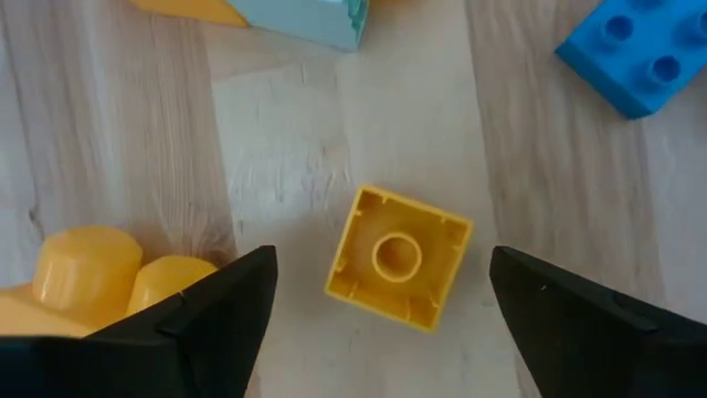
From the camera's viewpoint, on which side of the blue brick at (640, 55) is the longer yellow brick at (95, 271) located: left or right?
=> Left
Which half of the photo would you search to find the blue brick at (640, 55), right or left?
=> Right
If the longer yellow brick at (95, 271) were nudged toward the picture's centre line, which way would it travel, left or right?
=> Right
